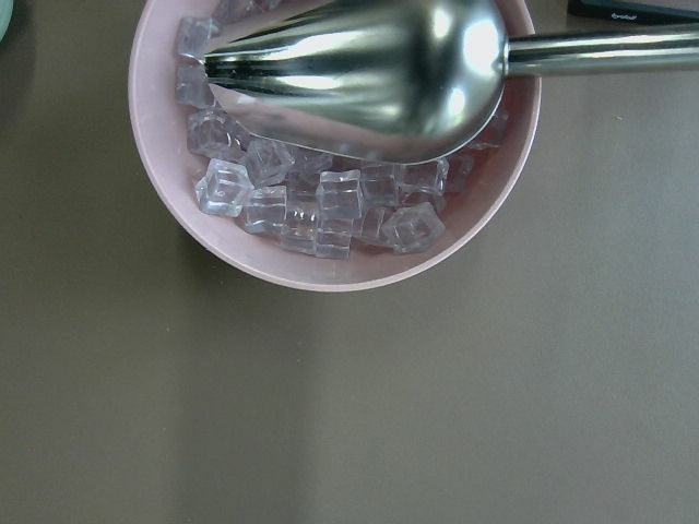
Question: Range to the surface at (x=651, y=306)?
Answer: 0.336 meters

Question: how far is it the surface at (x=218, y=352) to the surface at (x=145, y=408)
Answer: 0.064 meters

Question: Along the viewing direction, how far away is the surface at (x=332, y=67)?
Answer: 0.235 meters

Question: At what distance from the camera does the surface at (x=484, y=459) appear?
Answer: 0.341 meters

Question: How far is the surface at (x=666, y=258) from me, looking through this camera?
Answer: 0.335 meters

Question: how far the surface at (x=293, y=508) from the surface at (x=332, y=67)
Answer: 0.283 meters

